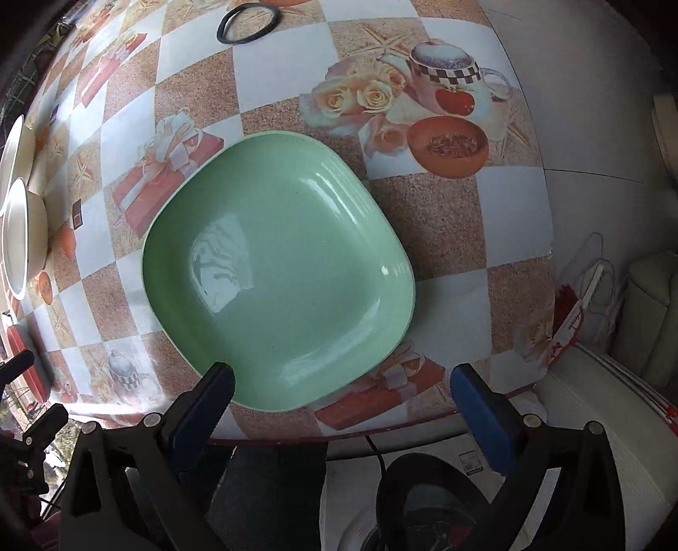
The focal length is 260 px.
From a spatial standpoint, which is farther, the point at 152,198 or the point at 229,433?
the point at 229,433

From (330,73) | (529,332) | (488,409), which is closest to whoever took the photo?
(488,409)

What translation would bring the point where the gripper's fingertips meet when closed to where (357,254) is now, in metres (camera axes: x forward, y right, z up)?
(0.065, 0.011, 0.060)

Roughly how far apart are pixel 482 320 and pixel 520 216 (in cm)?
10.0

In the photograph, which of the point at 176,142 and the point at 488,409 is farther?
the point at 176,142

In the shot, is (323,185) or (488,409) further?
(323,185)

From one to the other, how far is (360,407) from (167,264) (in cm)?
21.8

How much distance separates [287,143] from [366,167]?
0.063 metres

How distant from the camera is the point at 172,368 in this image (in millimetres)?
231

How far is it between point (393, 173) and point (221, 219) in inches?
5.52

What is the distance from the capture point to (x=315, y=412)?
23.1 cm

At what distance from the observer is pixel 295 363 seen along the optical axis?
0.214m

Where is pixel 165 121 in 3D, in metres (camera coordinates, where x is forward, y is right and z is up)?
(0.173, -0.170, 0.159)

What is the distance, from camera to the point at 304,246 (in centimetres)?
19.4

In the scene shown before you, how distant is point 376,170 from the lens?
0.185 metres

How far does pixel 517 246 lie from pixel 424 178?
10.4 cm

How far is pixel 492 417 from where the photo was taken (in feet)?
0.223

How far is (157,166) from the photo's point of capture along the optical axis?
7.22 inches

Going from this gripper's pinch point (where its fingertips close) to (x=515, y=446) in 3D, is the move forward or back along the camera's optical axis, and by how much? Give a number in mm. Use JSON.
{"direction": "back", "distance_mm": 76}

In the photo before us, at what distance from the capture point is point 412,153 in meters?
0.181

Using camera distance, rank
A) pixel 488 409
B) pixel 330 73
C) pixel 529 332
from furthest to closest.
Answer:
1. pixel 529 332
2. pixel 330 73
3. pixel 488 409

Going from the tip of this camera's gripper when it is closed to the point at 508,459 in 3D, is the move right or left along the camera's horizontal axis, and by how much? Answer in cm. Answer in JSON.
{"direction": "right", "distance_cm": 4.8}

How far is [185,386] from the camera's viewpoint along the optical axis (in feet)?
0.772

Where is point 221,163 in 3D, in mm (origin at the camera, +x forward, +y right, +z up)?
(159, -86, 88)

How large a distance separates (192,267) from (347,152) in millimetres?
160

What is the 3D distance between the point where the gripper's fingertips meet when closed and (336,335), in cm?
8.1

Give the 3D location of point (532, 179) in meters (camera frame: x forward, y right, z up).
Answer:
(0.178, 0.175, 0.098)
